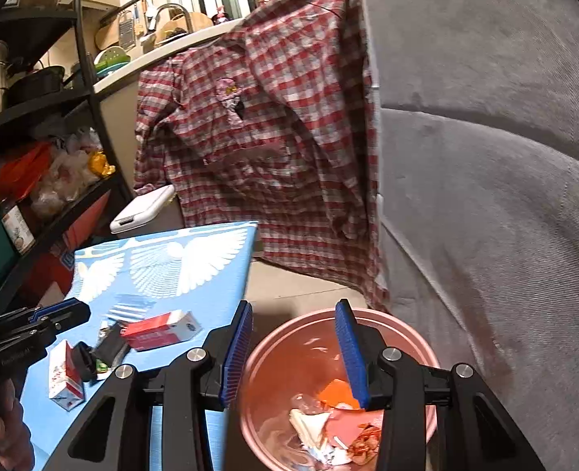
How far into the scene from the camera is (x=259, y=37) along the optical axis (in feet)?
1.36

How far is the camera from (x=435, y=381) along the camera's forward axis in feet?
0.20

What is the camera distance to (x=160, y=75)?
2.018 ft

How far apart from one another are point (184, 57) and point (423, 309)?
0.87 metres

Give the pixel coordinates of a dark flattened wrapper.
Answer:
(109, 346)

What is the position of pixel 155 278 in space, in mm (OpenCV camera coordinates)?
(-255, 78, 423)

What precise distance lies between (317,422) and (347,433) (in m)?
0.06

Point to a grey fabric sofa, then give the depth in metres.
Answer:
[496,183], 0.129 metres

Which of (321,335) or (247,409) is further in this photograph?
(321,335)

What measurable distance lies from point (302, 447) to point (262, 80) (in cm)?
73.7

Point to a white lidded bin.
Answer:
(142,211)

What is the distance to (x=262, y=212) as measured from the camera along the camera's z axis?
79.8 centimetres

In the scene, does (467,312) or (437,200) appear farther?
(437,200)

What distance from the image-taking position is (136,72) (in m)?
0.60

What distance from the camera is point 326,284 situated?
0.77 metres

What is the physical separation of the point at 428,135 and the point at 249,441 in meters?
0.38

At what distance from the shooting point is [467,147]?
0.16 meters

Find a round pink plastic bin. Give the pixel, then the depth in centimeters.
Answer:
(412, 330), 28.6 centimeters

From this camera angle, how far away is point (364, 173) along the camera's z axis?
0.46m

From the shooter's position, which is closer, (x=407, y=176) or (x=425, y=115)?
(x=425, y=115)

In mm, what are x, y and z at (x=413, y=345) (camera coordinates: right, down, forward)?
(164, 144, 281)
